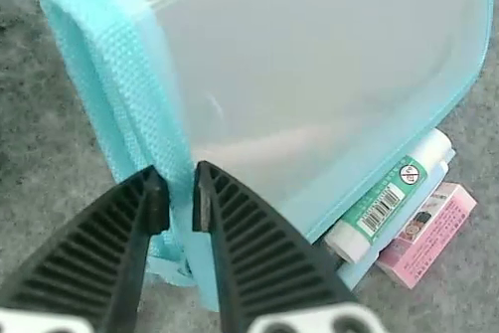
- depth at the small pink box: 23 cm
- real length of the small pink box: 6 cm
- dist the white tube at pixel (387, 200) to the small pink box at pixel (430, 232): 3 cm
